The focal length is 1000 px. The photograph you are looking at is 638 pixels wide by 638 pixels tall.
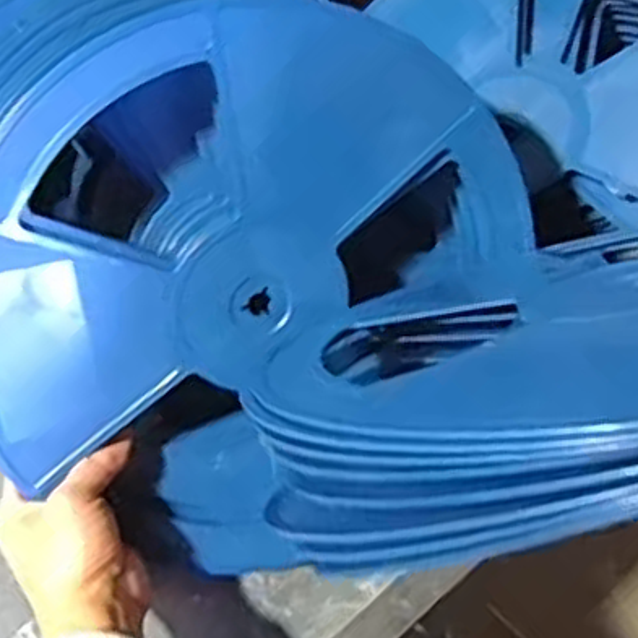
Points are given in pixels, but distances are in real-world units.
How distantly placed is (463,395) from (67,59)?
277mm

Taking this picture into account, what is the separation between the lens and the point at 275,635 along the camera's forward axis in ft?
1.981

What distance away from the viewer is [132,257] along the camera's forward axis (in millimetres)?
523

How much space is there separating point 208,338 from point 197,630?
0.183 meters

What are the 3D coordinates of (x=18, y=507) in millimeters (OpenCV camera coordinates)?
(-164, 102, 553)

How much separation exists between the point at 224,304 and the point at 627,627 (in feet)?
2.308

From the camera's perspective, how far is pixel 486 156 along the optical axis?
0.548 metres

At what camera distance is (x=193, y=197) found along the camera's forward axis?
55.9cm

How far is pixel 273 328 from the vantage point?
546mm

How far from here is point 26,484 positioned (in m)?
0.543

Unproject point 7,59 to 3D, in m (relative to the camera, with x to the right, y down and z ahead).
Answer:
(-0.179, -0.149, 0.555)

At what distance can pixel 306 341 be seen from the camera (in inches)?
21.76

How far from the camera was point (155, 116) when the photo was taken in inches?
21.53

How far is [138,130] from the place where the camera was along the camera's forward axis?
0.551 meters

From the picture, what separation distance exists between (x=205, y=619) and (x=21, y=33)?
359mm

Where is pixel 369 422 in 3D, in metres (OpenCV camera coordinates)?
(0.025, 0.051, 0.505)
